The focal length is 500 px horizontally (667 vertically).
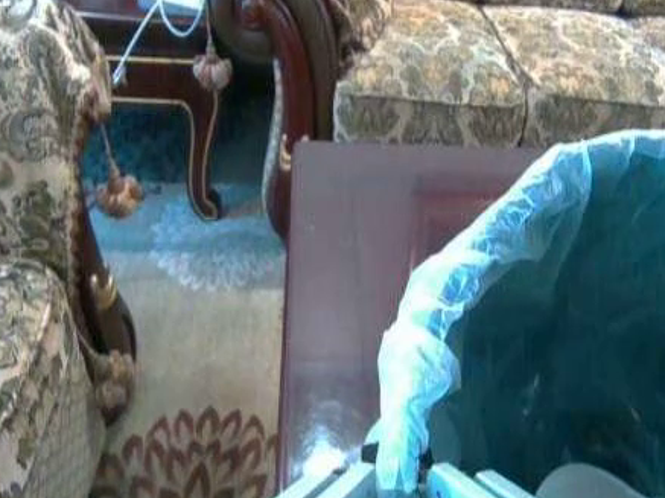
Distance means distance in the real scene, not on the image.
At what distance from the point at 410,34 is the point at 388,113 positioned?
9.97 inches

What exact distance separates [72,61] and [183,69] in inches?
21.50

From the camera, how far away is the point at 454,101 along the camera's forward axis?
4.180 feet

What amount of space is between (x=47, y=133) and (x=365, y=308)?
546 mm

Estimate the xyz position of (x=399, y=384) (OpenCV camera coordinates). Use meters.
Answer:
(0.023, 0.034, 0.163)

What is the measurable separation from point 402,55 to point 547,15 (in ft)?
2.046

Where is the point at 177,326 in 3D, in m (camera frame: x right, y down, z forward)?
(-0.407, 0.155, 1.330)

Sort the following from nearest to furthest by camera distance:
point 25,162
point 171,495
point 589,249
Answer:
1. point 589,249
2. point 25,162
3. point 171,495

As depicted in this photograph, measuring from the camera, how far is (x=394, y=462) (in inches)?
6.07

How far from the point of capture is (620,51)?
4.655 ft

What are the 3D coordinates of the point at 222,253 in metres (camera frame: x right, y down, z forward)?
(-0.324, 0.011, 1.514)

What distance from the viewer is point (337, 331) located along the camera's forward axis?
624 millimetres

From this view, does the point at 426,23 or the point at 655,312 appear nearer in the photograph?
the point at 655,312

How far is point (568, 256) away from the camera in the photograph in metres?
0.214

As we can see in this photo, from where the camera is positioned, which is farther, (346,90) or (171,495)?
(346,90)

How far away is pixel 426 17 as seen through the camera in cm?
153.4

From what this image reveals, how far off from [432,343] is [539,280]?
7.6cm

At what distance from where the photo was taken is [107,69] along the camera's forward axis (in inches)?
40.03

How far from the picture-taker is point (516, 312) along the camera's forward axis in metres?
0.221

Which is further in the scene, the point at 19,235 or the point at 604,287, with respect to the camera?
the point at 19,235

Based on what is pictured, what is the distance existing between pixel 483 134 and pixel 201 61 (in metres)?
0.746

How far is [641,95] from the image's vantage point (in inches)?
50.07

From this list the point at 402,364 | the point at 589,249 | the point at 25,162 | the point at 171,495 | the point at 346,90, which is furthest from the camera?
the point at 346,90
